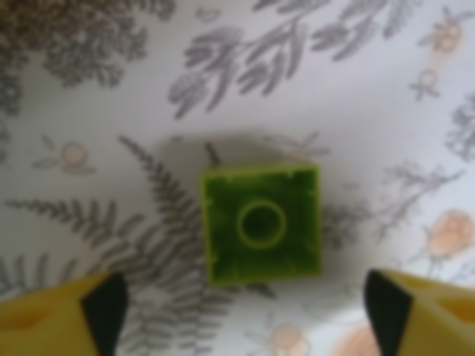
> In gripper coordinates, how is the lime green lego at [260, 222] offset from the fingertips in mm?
right 5, then up 17, then forward 11
